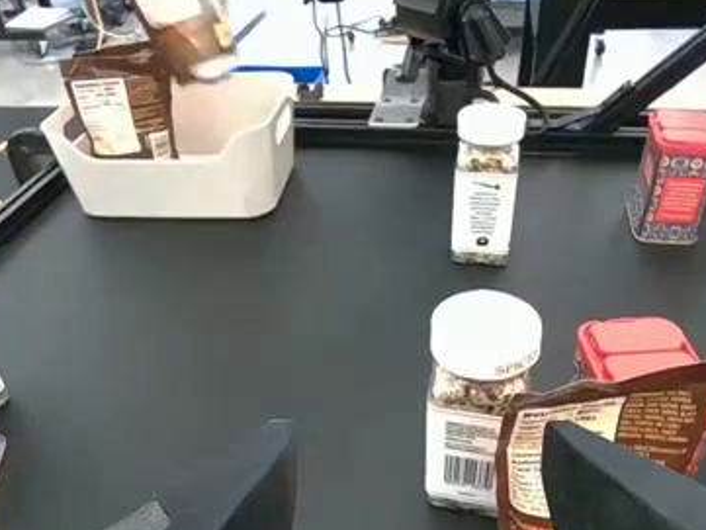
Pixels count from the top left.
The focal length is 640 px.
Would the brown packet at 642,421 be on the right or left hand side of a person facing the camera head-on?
left
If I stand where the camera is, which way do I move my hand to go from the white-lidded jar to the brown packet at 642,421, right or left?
right
